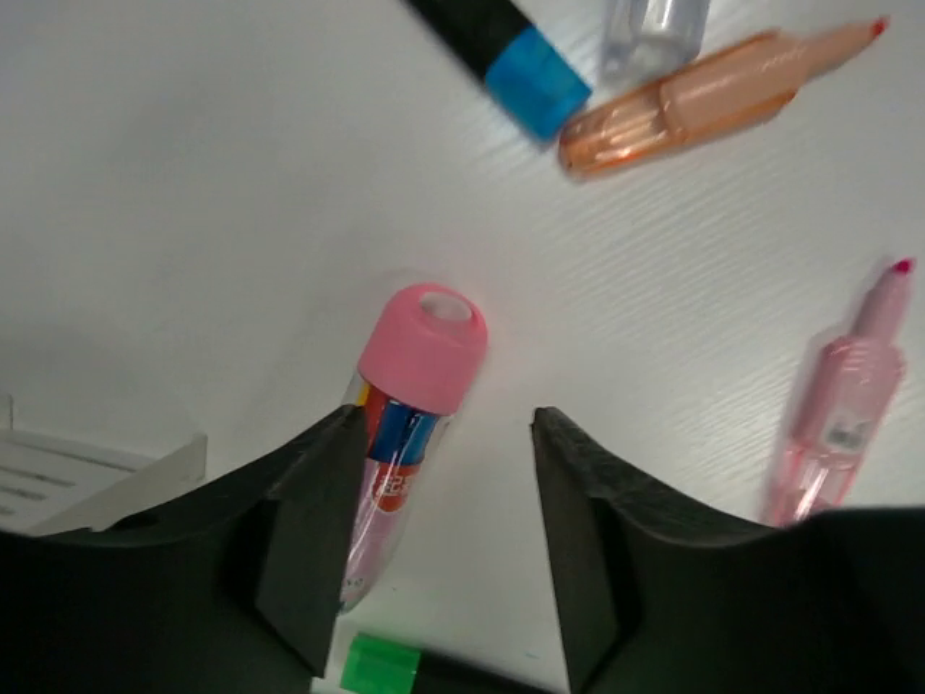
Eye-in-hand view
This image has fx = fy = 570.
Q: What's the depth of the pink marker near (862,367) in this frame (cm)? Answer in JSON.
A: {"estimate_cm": 20.2}
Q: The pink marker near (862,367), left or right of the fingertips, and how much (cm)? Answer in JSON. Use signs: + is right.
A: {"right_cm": 14.9}
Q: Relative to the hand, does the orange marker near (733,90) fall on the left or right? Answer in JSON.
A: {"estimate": "right"}
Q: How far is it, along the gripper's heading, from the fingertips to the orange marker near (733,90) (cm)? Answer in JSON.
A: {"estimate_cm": 10.8}
